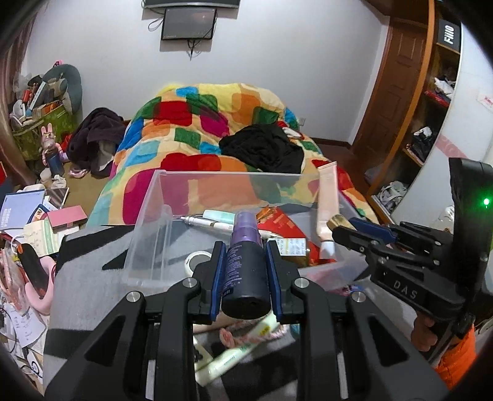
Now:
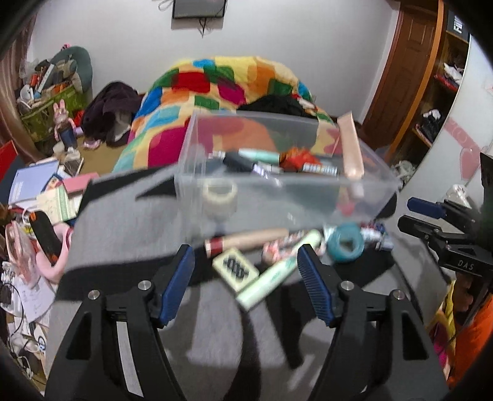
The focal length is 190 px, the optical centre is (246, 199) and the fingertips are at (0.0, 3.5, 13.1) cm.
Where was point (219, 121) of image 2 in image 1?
[185, 176]
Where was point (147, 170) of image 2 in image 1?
[117, 227]
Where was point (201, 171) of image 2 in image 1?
[164, 237]
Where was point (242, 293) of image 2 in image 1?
[198, 373]
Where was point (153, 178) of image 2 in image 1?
[122, 239]
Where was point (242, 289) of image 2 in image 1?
[197, 370]
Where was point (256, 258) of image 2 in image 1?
[213, 338]
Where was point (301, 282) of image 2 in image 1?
[254, 362]
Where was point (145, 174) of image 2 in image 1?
[114, 235]
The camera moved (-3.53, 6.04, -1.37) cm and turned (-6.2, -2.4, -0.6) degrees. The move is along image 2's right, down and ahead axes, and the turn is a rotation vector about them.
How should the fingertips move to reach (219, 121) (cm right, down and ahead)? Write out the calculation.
In image 1: (185, 176)
Lens distortion: too large to triangulate
Estimated depth ≈ 25.6 cm
Right of the camera ≈ -4.0 cm
Down from the camera ≈ -11.1 cm
Offset = (right, down, depth) - fingertips = (-4.0, -11.1, 25.6) - (0.0, 3.5, 13.1) = (-4.0, -14.6, 12.5) cm
Between the fingers? no
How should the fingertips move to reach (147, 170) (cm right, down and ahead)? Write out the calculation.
In image 1: (117, 227)
Lens distortion: too large to triangulate
Estimated depth ≈ 25.3 cm
Right of the camera ≈ -14.9 cm
Down from the camera ≈ -4.3 cm
Offset = (right, down, depth) - fingertips = (-14.9, -4.3, 25.3) - (0.0, 3.5, 13.1) = (-14.9, -7.8, 12.2) cm
Between the fingers? no
